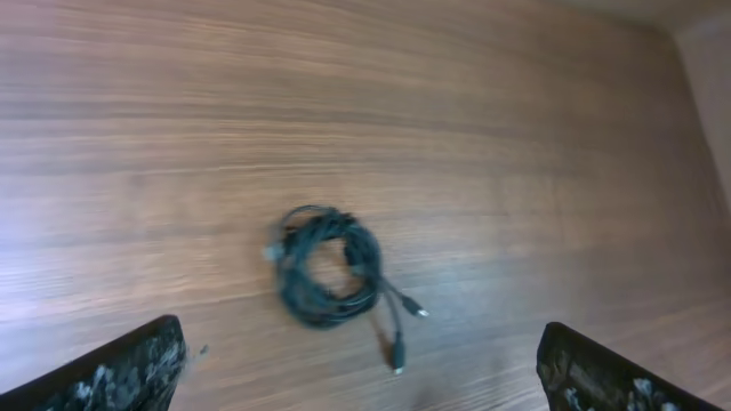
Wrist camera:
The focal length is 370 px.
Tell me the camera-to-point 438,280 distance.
380 mm.
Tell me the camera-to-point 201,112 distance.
314 mm.
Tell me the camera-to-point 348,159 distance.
365 mm.
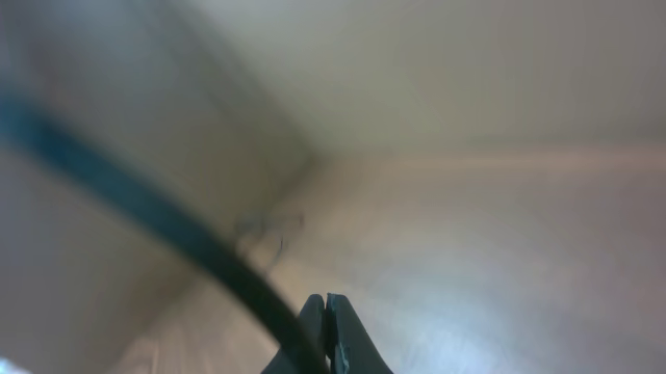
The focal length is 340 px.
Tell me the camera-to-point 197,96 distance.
755 mm.
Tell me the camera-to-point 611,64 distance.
289 mm.
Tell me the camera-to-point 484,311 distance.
290 mm.
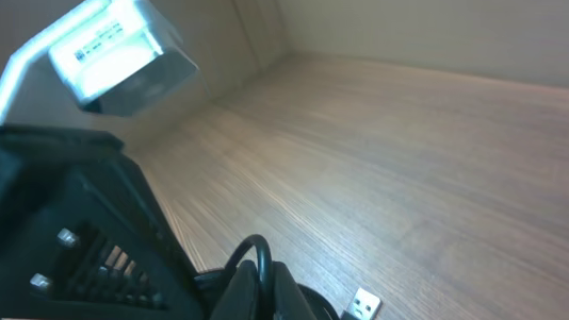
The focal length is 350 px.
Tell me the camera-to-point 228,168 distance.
599 mm.
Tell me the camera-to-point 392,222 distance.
399 mm.
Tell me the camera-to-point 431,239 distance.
367 mm.
